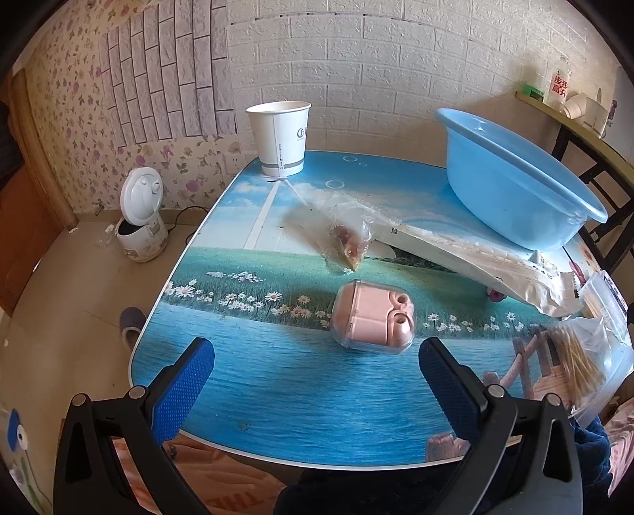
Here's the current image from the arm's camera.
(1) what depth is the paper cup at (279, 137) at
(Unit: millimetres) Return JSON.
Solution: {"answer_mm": 231}
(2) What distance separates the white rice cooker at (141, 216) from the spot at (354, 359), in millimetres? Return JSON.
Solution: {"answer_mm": 921}
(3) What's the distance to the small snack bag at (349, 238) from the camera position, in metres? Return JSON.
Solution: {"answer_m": 0.171}
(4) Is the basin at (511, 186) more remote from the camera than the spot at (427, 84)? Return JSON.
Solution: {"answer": false}
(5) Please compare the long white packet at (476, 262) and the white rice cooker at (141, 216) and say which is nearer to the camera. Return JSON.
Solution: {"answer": "long white packet"}
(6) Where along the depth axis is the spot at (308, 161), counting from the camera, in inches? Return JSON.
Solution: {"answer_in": 11.8}
